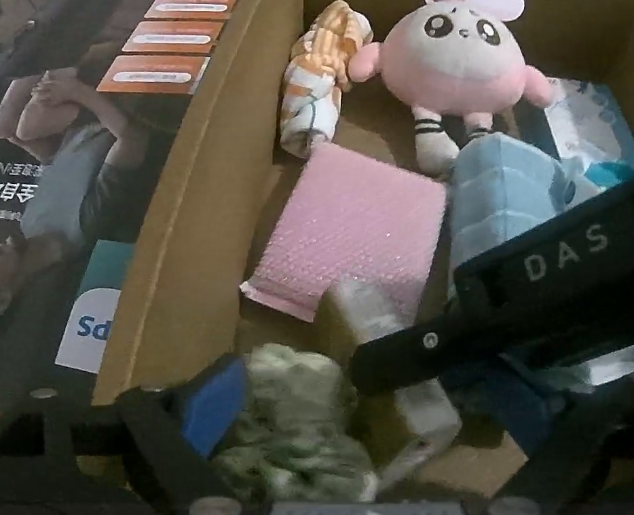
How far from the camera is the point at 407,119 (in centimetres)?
34.0

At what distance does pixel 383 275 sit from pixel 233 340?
0.269ft

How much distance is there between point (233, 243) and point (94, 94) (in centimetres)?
29.9

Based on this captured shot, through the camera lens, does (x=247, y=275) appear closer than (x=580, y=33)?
Yes

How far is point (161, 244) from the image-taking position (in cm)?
15.8

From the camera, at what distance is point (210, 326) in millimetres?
212

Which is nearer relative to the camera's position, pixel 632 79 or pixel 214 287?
pixel 214 287

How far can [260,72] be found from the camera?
25.8cm

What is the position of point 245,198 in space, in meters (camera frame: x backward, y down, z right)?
(-0.258, -0.030, -0.037)

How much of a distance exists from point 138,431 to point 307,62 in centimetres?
27.0

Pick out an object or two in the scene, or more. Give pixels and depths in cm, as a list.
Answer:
- open cardboard box [199,189]: 18.7 cm
- pink plush toy [457,67]: 29.3 cm
- orange-striped cloth [321,81]: 30.7 cm
- large printed carton [22,155]: 39.7 cm

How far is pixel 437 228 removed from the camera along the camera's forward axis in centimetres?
27.2

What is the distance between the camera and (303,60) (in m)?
0.305

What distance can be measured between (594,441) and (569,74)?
1.276 ft

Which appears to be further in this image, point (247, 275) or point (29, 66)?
point (29, 66)

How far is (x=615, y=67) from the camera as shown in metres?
0.346

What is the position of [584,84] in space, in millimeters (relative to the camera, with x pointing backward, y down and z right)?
(-341, -136, 207)

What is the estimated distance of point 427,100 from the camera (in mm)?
311
